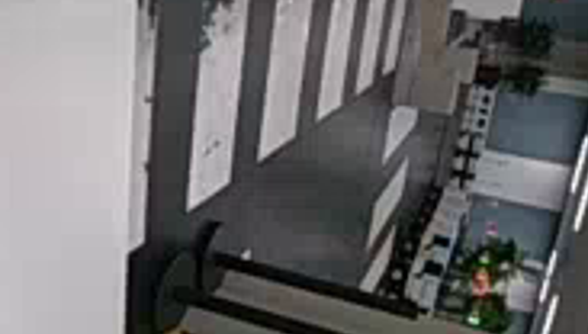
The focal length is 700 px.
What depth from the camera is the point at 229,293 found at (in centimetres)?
312.0

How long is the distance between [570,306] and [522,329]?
9.014 feet

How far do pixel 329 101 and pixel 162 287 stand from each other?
2177mm

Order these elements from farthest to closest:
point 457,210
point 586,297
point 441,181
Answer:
point 441,181, point 457,210, point 586,297

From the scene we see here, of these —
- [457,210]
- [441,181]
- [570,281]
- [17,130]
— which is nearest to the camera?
[17,130]

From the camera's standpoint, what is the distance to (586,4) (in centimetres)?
1336.1

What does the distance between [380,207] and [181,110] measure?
5430mm

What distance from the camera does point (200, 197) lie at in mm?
2737

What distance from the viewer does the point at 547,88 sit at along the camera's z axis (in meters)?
13.834

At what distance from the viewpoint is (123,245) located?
2.064 feet

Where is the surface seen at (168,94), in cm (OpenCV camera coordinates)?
(-41.9, -23.9, 228.6)

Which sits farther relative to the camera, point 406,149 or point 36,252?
point 406,149

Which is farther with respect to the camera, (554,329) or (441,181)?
(441,181)

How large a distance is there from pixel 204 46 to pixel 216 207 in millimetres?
769

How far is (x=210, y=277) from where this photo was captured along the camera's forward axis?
2.952 m

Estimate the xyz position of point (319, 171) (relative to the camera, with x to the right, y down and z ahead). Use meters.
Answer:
(0.154, 0.032, 4.563)

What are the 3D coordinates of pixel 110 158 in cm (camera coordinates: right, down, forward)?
(-15.4, -0.7, 57.1)

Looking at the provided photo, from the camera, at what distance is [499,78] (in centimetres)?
1402.8

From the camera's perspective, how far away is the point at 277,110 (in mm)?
3442

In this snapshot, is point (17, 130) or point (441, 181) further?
point (441, 181)

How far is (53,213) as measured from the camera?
1.672 ft

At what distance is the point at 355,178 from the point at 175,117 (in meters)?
3.511

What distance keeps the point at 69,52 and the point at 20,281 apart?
6.67 inches
